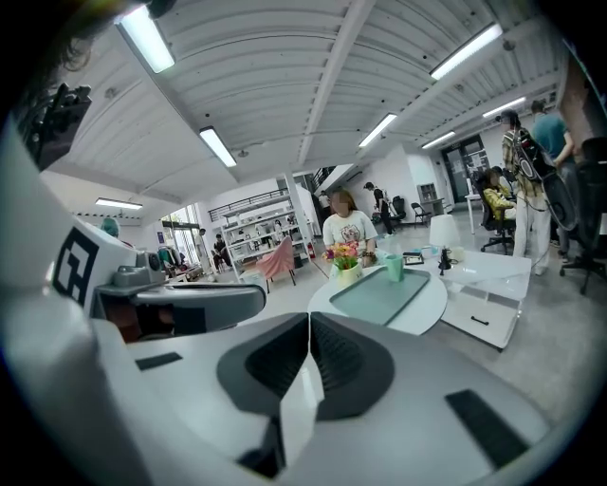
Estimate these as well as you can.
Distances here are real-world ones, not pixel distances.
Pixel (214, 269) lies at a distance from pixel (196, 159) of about 3.376 meters.
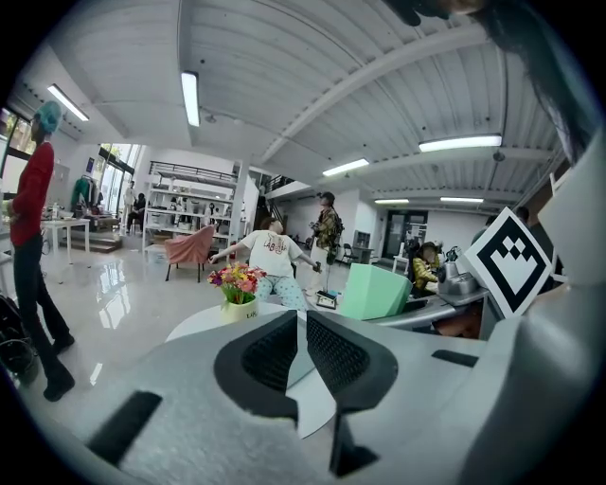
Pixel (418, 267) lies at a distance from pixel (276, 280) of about 1.933 meters.
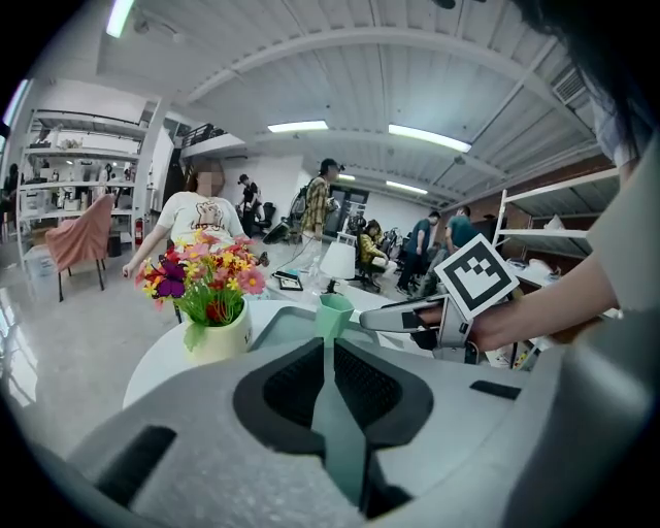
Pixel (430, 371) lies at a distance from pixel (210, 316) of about 0.241 meters.
